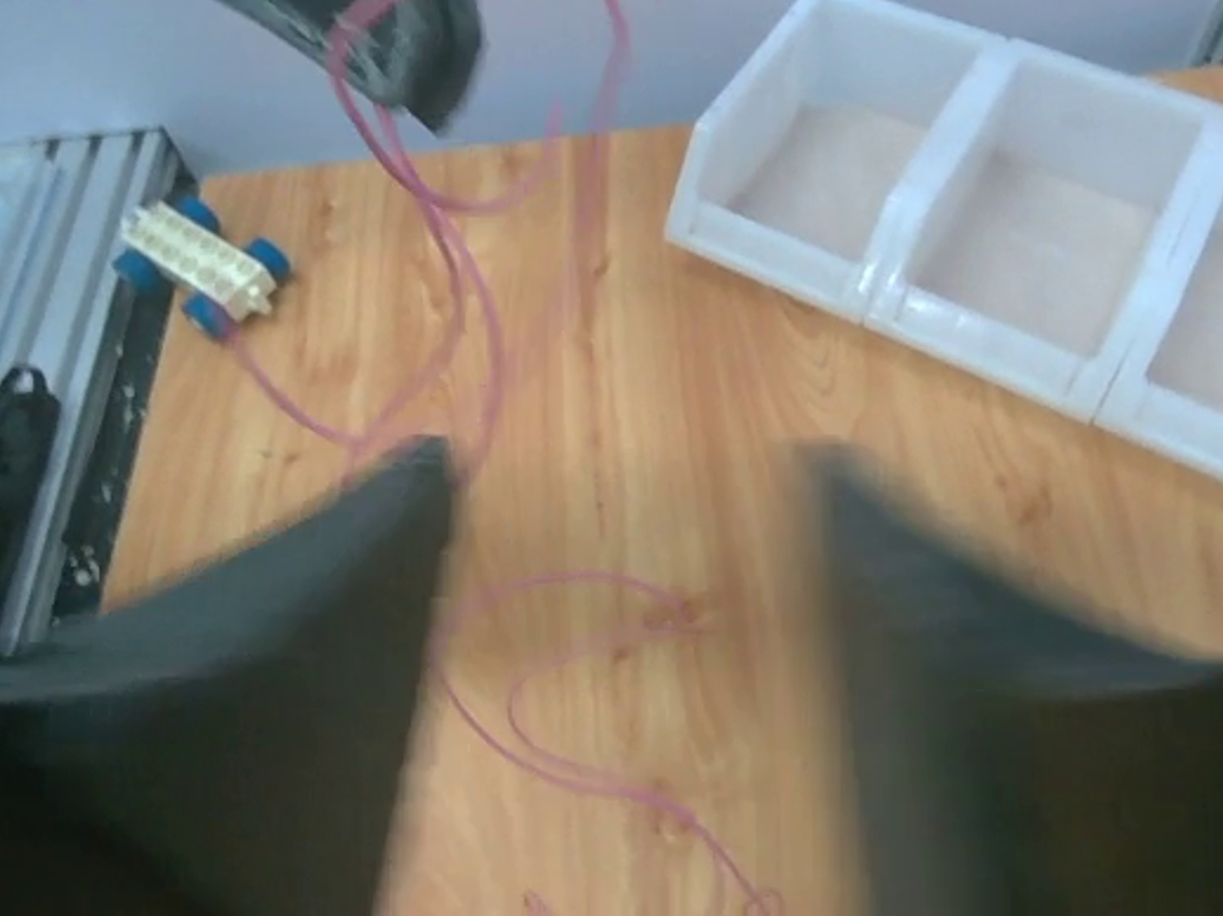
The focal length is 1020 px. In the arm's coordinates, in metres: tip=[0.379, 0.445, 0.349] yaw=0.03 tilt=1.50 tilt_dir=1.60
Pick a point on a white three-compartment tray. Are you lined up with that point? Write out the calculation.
White three-compartment tray: at (1158, 256)
Going straight down, the gripper lands at: (675, 854)
Gap right in the picture ≈ 0.230 m
Gap up in the picture ≈ 0.238 m
Picture right, in the arm's axes = (cos(yaw), sin(yaw)) = (cos(0.03), sin(0.03)) = (1.000, 0.030)
Picture up, in the arm's axes = (-sin(yaw), cos(yaw)) = (-0.030, 1.000)
Move = gap right * picture right + gap up * picture up = 0.230 * (1.000, 0.030) + 0.238 * (-0.030, 1.000) = (0.223, 0.245) m
Goal = tip + move = (0.379, 0.445) + (0.223, 0.245) = (0.602, 0.690) m
Distance to move = sqrt(0.223^2 + 0.245^2) = 0.331 m
Lined up (within 0.02 m)? 0.331 >= 0.02, so no
